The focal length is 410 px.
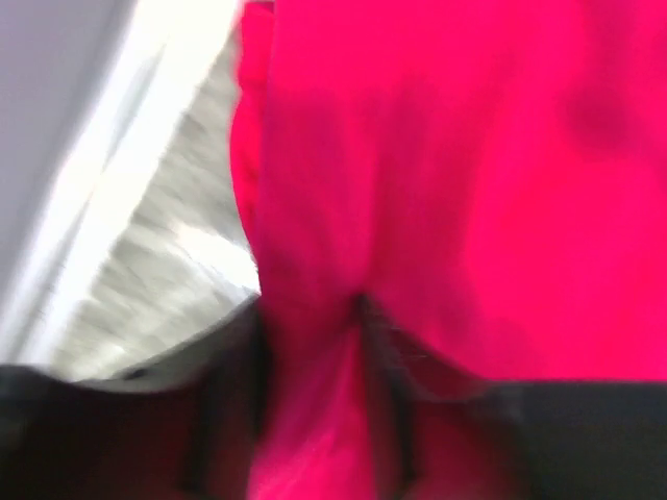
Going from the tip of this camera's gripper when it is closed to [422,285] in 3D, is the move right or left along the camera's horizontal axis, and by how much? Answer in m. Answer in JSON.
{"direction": "right", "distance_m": 0.037}

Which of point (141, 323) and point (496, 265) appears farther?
point (141, 323)

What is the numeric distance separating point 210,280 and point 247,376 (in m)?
0.08

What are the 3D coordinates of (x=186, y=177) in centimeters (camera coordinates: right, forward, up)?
(-5.6, 15.7, 2.9)

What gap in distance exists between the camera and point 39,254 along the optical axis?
0.17 m

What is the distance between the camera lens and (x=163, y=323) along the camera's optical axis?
0.17 meters

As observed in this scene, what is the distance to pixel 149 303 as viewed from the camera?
172mm

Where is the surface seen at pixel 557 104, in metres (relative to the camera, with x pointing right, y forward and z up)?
(0.071, 0.128, 0.047)

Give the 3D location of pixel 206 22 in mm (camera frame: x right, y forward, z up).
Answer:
(-44, 143, 81)

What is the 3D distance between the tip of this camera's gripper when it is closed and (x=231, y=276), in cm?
4.0

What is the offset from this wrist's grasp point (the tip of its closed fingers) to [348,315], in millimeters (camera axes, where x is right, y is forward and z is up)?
(11, -14, -3)

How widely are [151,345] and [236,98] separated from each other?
110mm

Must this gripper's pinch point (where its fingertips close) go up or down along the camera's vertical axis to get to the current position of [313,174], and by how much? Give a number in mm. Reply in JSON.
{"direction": "up", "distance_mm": 42}

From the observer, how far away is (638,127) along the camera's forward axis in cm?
12.7

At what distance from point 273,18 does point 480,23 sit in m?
0.06

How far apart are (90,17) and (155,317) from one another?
0.12 meters

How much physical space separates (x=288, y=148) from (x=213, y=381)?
0.08m

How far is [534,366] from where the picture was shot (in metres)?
0.15

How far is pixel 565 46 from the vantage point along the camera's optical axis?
0.404 feet

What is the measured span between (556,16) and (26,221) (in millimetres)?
214

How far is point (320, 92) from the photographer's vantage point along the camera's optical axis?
126mm

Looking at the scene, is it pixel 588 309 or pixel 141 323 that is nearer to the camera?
pixel 588 309

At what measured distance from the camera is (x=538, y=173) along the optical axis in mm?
133

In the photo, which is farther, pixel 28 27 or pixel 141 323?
pixel 141 323

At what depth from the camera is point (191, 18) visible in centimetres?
14.3
